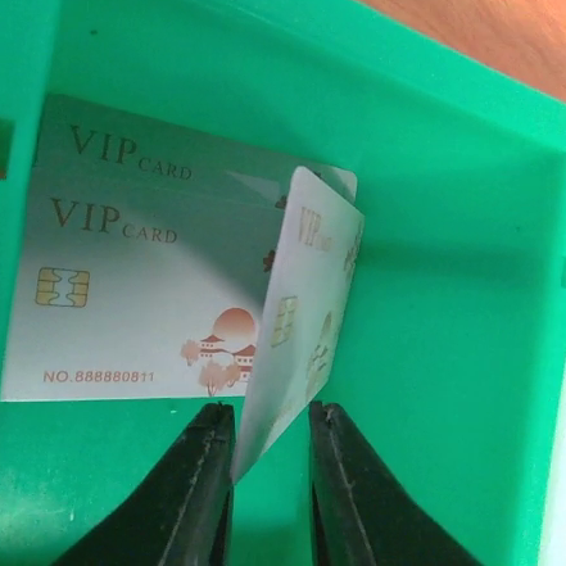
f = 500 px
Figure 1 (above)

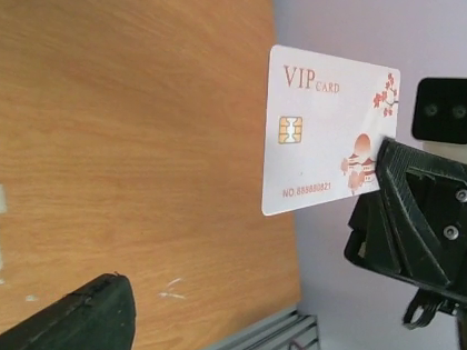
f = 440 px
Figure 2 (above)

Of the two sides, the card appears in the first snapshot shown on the left.
